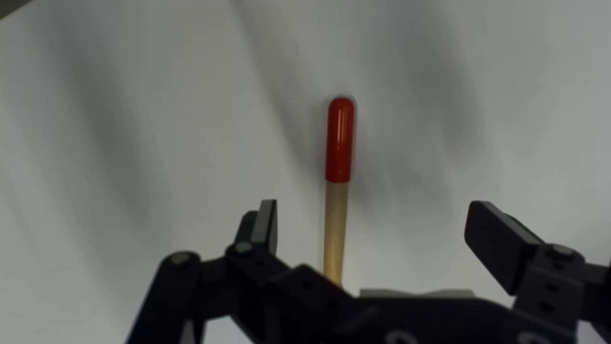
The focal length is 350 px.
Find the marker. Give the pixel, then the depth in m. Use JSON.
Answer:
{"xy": [337, 190], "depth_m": 0.207}

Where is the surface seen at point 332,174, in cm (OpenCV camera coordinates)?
(1.6, 0.1, 20.3)

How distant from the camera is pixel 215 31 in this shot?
0.697ft

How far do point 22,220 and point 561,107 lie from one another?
38.0 centimetres

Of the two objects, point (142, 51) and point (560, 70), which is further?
point (142, 51)

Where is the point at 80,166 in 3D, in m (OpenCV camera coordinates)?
(-0.164, -0.004, 0.256)

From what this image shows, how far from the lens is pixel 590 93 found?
18.1 cm

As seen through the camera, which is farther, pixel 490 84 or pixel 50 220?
pixel 50 220

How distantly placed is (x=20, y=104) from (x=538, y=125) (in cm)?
33.9

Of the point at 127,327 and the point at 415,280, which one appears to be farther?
the point at 127,327

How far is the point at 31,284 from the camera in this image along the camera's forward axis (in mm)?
294

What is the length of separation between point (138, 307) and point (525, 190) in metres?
0.287

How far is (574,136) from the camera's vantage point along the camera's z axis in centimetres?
18.8

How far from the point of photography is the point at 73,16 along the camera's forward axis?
0.229 metres

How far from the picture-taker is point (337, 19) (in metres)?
0.197

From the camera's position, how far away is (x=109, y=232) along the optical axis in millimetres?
265

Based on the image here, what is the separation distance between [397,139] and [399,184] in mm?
28

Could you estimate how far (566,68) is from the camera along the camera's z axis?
18.0cm
